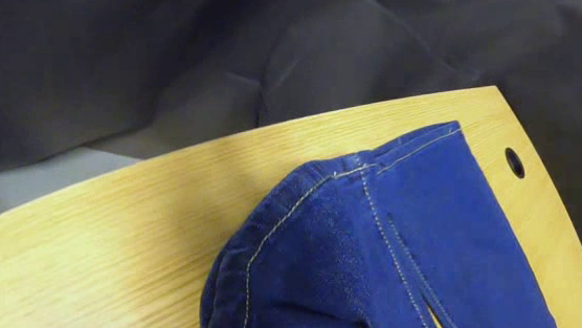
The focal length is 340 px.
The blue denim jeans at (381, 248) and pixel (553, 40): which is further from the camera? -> pixel (553, 40)
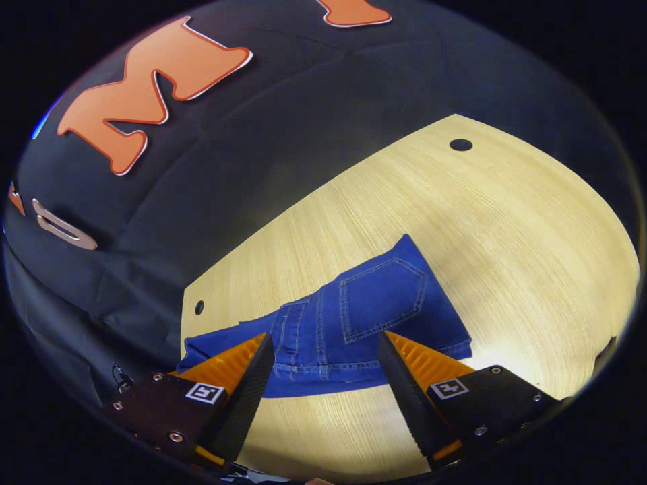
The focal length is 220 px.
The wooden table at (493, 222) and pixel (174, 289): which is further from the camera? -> pixel (174, 289)
